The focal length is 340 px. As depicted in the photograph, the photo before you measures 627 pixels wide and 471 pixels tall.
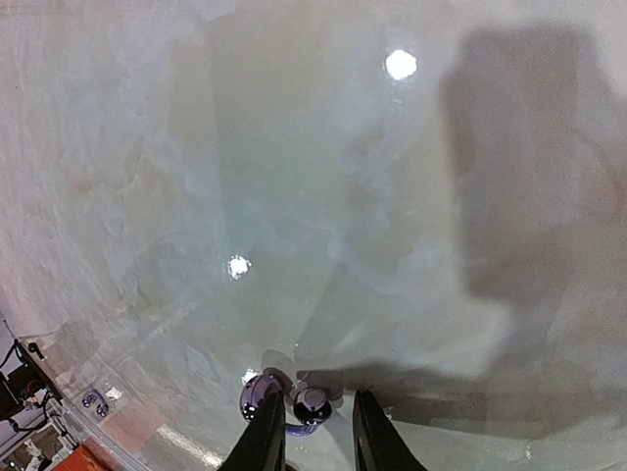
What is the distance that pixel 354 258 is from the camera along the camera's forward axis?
77 millimetres

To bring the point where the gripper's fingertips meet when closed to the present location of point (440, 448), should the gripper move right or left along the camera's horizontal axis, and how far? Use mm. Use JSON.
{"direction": "right", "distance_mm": 40}

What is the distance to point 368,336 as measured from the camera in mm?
84

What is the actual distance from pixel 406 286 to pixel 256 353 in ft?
0.19

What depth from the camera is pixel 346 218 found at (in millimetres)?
74

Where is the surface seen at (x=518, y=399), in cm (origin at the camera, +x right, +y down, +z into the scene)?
(5.5, 4.5, 7.1)

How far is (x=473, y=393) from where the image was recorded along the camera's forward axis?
0.250 feet

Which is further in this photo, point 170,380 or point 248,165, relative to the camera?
point 170,380

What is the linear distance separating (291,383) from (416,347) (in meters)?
0.05

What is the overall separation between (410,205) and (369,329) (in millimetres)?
35

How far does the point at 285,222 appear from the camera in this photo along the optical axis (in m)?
0.08

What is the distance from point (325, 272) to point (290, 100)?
0.136 feet

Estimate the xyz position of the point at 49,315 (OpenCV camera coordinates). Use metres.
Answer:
(-0.245, 0.075, 0.234)

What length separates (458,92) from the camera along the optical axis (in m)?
0.06

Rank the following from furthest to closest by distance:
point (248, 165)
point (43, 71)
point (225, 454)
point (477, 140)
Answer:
point (225, 454), point (43, 71), point (248, 165), point (477, 140)

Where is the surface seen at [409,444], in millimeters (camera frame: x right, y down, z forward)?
(32, 70, 94)

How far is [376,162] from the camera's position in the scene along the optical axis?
6.7cm

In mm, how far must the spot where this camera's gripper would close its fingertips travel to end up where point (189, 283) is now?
59

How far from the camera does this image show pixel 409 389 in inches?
3.33

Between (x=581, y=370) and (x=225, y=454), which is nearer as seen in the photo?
(x=581, y=370)

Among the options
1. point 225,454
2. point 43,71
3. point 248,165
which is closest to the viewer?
point 248,165

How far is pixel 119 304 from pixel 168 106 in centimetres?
10.7

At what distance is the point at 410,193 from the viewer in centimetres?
6.6

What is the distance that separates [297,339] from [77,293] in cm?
16.0

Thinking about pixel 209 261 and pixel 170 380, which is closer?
pixel 209 261

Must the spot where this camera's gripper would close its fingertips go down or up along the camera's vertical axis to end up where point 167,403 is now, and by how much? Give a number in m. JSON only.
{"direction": "down", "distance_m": 0.046}

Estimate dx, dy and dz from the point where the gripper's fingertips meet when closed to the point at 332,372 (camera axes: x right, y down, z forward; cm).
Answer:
(0.4, -1.1, 0.1)
